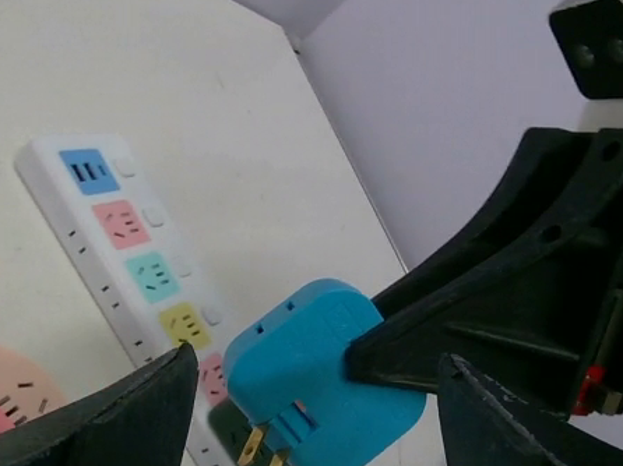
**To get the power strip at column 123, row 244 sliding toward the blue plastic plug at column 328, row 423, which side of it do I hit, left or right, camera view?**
left

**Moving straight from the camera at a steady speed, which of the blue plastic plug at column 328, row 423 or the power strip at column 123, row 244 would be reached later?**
the power strip

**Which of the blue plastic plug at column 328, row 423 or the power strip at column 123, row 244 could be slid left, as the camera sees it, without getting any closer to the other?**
the power strip

